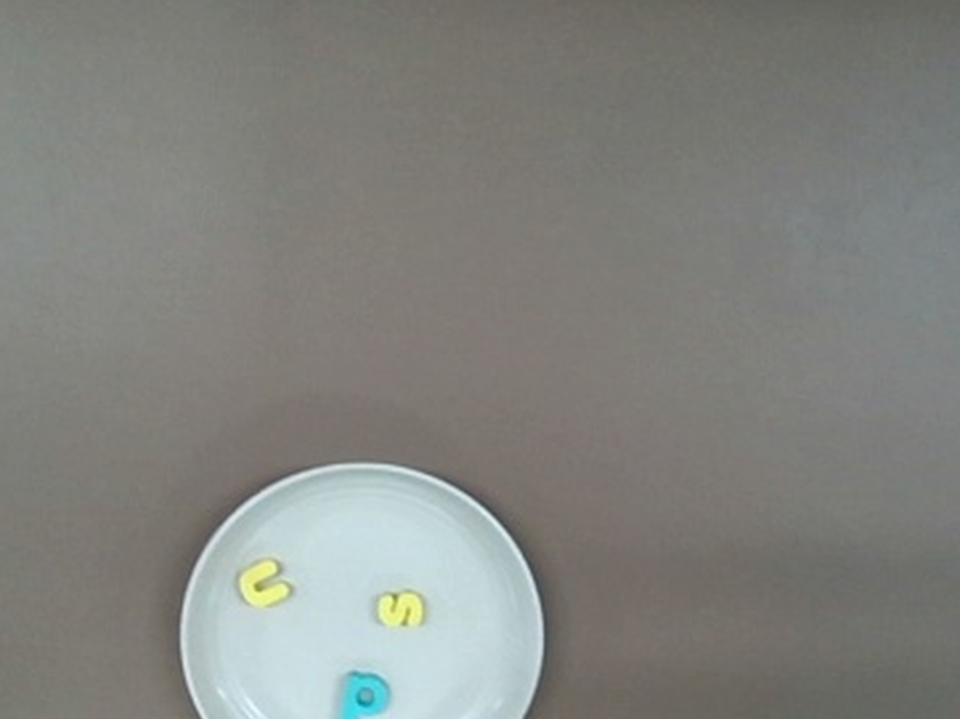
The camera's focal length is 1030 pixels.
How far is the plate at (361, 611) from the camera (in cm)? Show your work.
Physical size ~ 19.8 cm
Edges: (181, 638), (542, 638)
Size in pixels = 542 - 181 = 361 px
Distance from the camera = focal length * physical size / size in pixels = 1030 * 19.8 / 361 = 56.5 cm
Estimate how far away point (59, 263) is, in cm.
55.1
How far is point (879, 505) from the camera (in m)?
0.57
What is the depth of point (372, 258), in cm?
55.1
